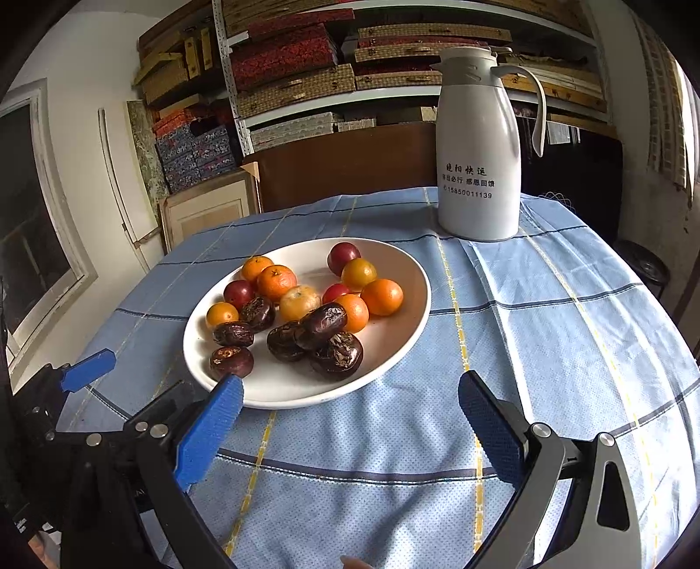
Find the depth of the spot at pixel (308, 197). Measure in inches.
Close to 45.5 in.
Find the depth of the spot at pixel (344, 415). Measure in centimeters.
Roughly 19.2 cm.
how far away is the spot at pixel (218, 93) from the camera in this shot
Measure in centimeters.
I'd say 117.2 cm.
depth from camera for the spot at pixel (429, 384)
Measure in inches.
The spot at pixel (429, 384) sits about 7.9 in away.
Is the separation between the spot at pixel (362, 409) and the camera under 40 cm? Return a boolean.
True
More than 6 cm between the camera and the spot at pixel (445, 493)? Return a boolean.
True
